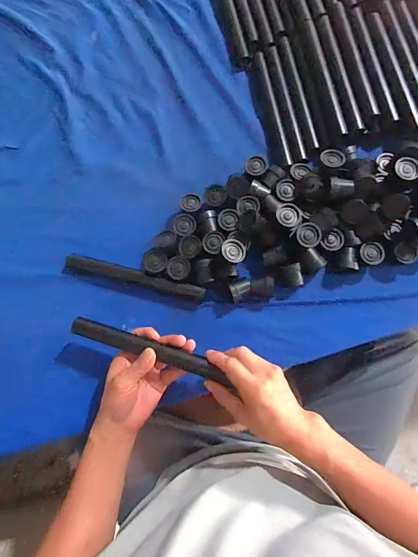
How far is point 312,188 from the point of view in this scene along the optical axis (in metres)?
0.491

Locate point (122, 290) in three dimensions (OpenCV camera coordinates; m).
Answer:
(-0.130, 0.018, 0.495)

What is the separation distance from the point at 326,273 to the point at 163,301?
0.805 ft

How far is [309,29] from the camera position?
549mm

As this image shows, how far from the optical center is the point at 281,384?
1.311 feet

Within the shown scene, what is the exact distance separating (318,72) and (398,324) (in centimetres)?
42.6

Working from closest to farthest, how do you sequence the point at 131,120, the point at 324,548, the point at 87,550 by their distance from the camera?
the point at 324,548 < the point at 87,550 < the point at 131,120

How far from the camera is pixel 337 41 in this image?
536 millimetres

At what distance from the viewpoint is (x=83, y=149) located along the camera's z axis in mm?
549

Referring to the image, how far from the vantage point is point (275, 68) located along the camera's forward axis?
55.7cm

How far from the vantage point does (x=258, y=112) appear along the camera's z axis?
0.561m

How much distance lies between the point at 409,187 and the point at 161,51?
47.9cm

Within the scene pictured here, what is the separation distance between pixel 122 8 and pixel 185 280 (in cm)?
52.2

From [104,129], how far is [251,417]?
0.501 metres

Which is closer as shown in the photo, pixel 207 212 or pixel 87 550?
pixel 87 550

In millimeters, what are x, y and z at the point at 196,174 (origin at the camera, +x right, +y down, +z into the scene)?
(-20, -172, 544)

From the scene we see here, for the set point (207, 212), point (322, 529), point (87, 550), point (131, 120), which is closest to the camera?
point (322, 529)

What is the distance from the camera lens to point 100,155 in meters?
0.545

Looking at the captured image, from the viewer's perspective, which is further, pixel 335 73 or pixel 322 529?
pixel 335 73

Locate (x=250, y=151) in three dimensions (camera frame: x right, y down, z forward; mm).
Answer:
(69, -209, 541)

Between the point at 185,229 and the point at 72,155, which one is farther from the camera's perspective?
the point at 72,155

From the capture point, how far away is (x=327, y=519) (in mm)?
351

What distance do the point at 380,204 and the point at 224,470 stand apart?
1.400ft
